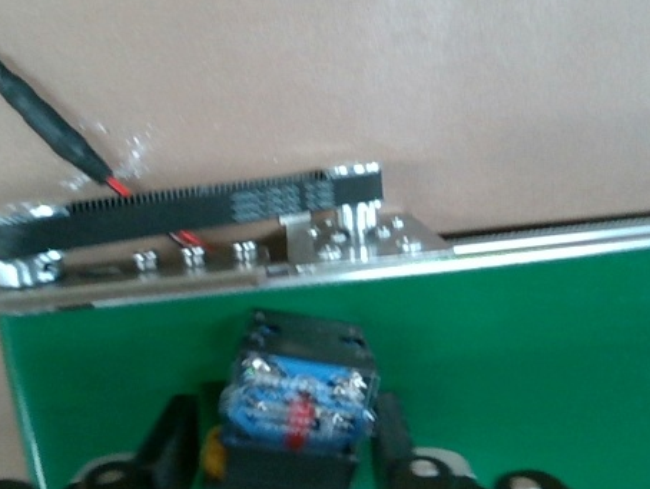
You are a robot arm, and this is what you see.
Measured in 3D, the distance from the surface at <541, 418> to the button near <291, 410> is 9.0cm.
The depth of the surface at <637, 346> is 17.4cm.
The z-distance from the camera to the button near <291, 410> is 13.1cm.
